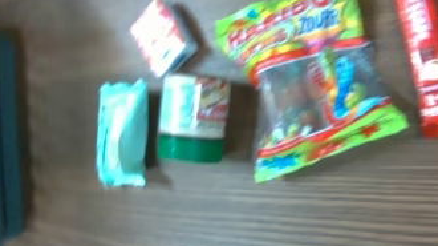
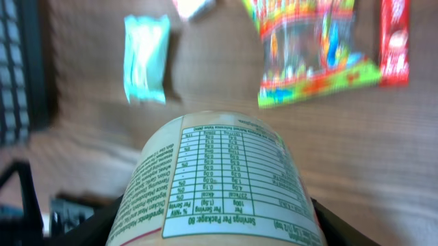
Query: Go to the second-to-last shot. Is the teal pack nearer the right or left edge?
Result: Left
